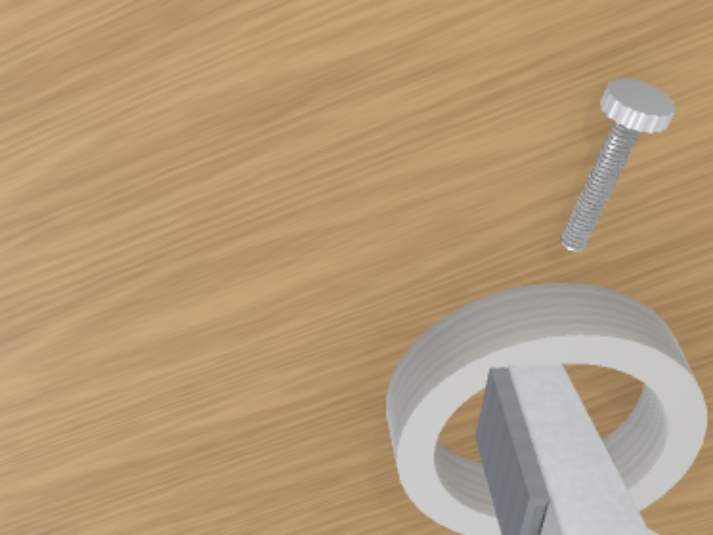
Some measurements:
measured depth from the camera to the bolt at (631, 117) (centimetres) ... 34.3
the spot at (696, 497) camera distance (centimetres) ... 48.3
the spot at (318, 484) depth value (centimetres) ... 45.5
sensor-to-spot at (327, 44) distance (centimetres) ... 33.6
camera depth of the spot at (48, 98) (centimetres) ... 33.4
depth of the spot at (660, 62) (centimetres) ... 35.4
